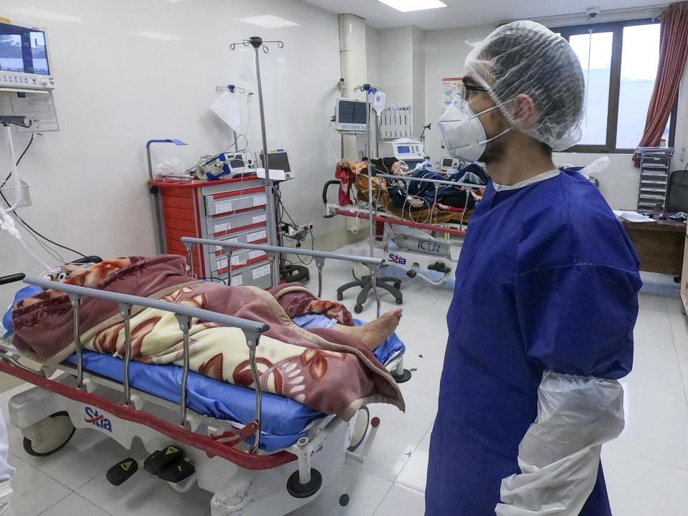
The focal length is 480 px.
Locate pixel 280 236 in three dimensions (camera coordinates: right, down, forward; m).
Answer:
(-0.58, -0.19, 4.37)

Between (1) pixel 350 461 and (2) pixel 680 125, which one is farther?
(2) pixel 680 125

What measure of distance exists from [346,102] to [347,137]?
35.8 inches

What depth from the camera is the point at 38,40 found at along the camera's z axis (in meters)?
2.48

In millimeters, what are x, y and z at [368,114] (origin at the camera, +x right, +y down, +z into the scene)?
(192, -1147, 3811)

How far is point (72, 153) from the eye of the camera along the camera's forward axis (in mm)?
2963

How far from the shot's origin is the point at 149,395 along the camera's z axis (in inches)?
64.8

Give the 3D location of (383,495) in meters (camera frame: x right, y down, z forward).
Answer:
(0.16, 0.94, 1.90)

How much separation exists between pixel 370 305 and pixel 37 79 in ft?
8.69

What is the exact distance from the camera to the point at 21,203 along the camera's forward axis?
2.59 meters

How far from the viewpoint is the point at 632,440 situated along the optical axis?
221cm

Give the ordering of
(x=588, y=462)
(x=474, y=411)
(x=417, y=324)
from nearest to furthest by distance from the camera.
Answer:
(x=588, y=462), (x=474, y=411), (x=417, y=324)

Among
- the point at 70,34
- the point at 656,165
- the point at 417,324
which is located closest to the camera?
the point at 70,34

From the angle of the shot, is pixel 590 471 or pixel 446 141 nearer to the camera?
pixel 590 471

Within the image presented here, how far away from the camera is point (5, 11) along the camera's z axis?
2574mm

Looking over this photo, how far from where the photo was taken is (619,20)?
17.8 ft

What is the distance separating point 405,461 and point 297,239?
297 centimetres

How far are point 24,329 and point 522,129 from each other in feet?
6.21

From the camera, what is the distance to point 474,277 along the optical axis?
1.00 m

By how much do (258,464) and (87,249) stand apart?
2.37 m

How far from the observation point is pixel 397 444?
2.19 meters

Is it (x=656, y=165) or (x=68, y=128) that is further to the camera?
(x=656, y=165)

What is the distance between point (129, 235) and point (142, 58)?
123cm
